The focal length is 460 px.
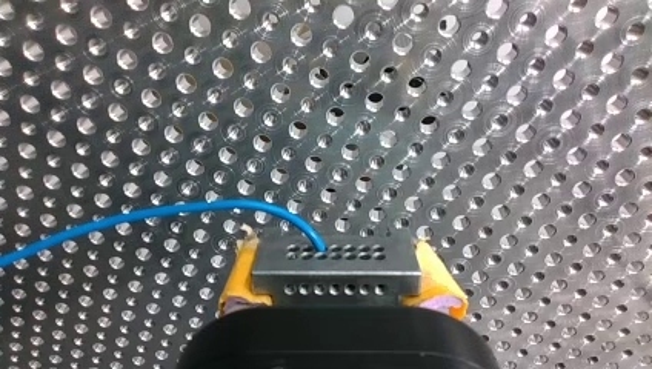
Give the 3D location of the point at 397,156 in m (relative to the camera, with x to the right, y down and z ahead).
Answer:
(0.035, -0.021, 0.230)

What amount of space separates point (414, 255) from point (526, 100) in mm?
130

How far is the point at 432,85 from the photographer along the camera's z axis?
0.210m

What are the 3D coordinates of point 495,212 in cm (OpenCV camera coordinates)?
(8.8, 0.8, 24.4)

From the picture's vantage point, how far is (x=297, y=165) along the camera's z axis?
237 mm

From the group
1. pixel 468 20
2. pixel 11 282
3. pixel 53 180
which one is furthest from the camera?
pixel 11 282

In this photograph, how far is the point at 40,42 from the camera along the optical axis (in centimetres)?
21.4

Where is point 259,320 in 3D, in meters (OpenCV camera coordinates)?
(-0.013, 0.022, 0.084)

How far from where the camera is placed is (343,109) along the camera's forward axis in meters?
0.220

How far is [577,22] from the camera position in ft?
0.630

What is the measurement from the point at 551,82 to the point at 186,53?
0.164m

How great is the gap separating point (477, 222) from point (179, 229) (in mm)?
167

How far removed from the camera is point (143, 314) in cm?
30.4

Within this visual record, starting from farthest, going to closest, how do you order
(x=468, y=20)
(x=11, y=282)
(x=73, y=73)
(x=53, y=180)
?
1. (x=11, y=282)
2. (x=53, y=180)
3. (x=73, y=73)
4. (x=468, y=20)

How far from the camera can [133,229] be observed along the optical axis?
0.268 m

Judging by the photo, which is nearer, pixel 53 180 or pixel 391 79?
pixel 391 79

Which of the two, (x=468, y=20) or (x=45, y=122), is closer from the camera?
(x=468, y=20)

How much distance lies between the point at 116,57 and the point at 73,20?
0.075 feet

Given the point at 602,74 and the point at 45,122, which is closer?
the point at 602,74

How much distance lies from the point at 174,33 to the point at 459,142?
0.141 metres

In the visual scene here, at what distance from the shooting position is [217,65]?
0.700 ft

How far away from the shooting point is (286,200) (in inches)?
9.80
